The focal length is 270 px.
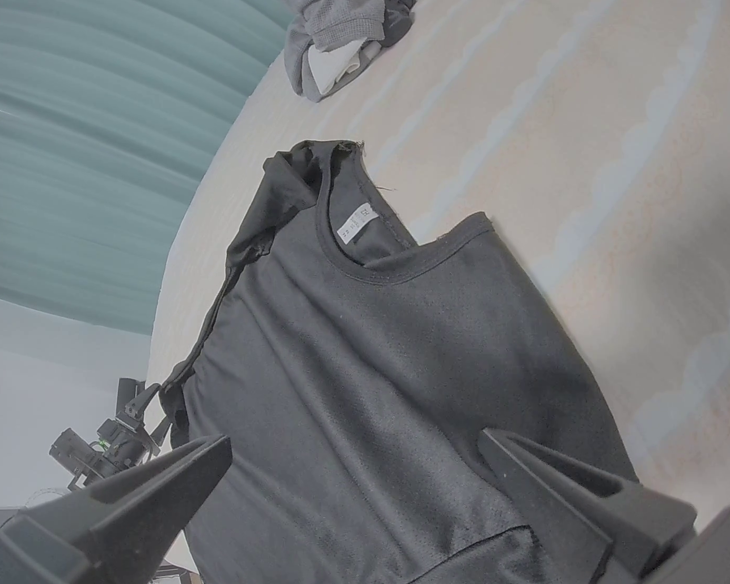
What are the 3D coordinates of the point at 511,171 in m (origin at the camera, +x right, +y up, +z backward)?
(0.080, 0.065, -0.131)

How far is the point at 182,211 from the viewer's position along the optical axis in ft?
4.905

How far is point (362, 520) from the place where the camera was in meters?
0.123

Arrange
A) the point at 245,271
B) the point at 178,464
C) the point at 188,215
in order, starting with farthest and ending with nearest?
the point at 188,215
the point at 245,271
the point at 178,464

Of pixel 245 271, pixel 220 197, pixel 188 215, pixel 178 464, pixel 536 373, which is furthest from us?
pixel 188 215

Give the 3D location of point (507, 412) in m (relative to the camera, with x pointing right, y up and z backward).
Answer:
(0.058, -0.048, -0.097)

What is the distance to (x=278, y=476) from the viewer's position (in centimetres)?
18.1

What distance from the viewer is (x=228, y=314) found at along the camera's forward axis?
1.096 ft

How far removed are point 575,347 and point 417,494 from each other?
9.7 centimetres

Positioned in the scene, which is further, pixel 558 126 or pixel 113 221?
pixel 113 221

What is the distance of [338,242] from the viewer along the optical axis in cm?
20.9

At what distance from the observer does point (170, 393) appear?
399 mm

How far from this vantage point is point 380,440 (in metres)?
0.133

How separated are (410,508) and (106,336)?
289.8 centimetres

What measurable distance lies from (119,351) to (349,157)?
278.2 cm

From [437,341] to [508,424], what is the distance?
0.164 feet

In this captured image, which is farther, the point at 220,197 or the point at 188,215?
the point at 188,215

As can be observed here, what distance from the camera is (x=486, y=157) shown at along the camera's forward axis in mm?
144

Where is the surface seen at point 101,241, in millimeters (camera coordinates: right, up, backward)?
(-1779, 366, -1354)

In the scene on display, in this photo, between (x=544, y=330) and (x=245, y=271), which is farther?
(x=245, y=271)

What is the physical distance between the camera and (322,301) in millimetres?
199

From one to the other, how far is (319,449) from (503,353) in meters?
0.129

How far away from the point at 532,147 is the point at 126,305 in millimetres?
2689
